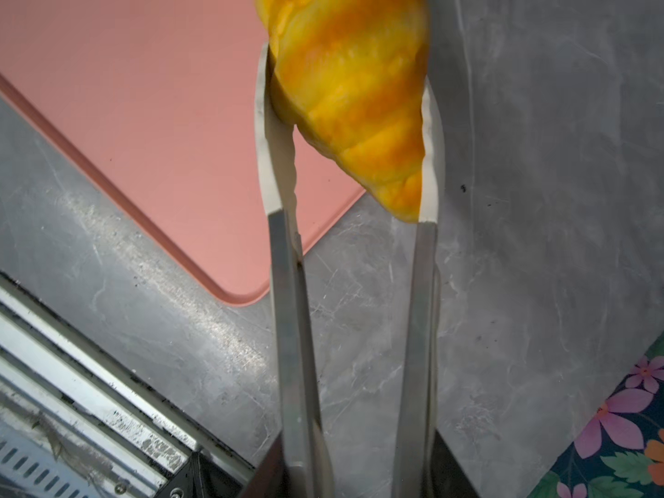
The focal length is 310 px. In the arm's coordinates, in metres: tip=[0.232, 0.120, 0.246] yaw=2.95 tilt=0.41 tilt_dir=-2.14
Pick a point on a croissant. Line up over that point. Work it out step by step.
Croissant: at (346, 48)
Spot straight below the gripper: (316, 296)
Gap right in the picture ≈ 0.001 m
Gap up in the picture ≈ 0.118 m
Picture right, in the arm's axes = (cos(yaw), sin(yaw)) = (cos(2.95), sin(2.95)) = (-0.982, 0.190)
Picture up, in the arm's axes = (-sin(yaw), cos(yaw)) = (-0.190, -0.982)
Move = gap right * picture right + gap up * picture up = 0.001 * (-0.982, 0.190) + 0.118 * (-0.190, -0.982) = (-0.023, -0.116) m
Goal = tip + move = (0.232, 0.120) + (-0.023, -0.116) = (0.209, 0.004) m
Length of the move = sqrt((-0.023)^2 + (-0.116)^2) = 0.118 m
Lined up already (within 0.02 m)? 0.118 >= 0.02, so no
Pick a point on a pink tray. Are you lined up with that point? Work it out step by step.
Pink tray: at (128, 78)
Spot straight below the gripper: (316, 296)
Gap right in the picture ≈ -0.165 m
Gap up in the picture ≈ 0.191 m
Picture right, in the arm's axes = (cos(yaw), sin(yaw)) = (cos(2.95), sin(2.95)) = (-0.982, 0.190)
Picture up, in the arm's axes = (-sin(yaw), cos(yaw)) = (-0.190, -0.982)
Move = gap right * picture right + gap up * picture up = -0.165 * (-0.982, 0.190) + 0.191 * (-0.190, -0.982) = (0.126, -0.219) m
Goal = tip + move = (0.232, 0.120) + (0.126, -0.219) = (0.358, -0.099) m
Length of the move = sqrt(0.126^2 + (-0.219)^2) = 0.253 m
Lined up (within 0.02 m)? 0.253 >= 0.02, so no
